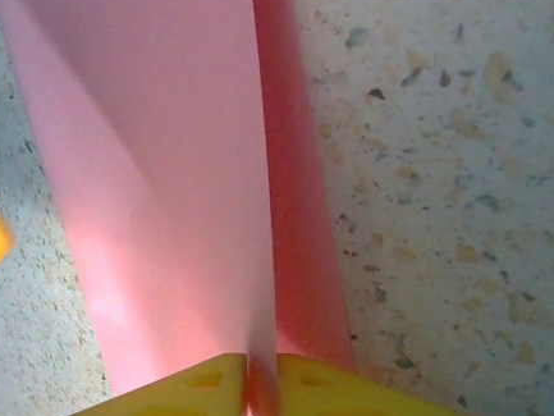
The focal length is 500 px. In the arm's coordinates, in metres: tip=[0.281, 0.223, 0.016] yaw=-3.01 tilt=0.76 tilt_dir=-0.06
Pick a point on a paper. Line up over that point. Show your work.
Paper: pixel (161, 110)
Where the gripper would land: (259, 377)
Error right in the picture: about -0.030 m
Error up in the picture: about 0.046 m
Picture right, in the arm's axes = (cos(yaw), sin(yaw)) = (cos(-3.01), sin(-3.01)) = (-0.991, -0.131)
Picture up, in the arm's axes = (-sin(yaw), cos(yaw)) = (0.131, -0.991)
Move = error right * picture right + error up * picture up = -0.030 * (-0.991, -0.131) + 0.046 * (0.131, -0.991) = (0.036, -0.042) m
Goal = tip + move = (0.281, 0.223) + (0.036, -0.042) = (0.317, 0.181) m
Distance to move = sqrt(0.036^2 + (-0.042)^2) = 0.055 m
Lined up before moving (within 0.02 m)? 0.055 >= 0.02, so no
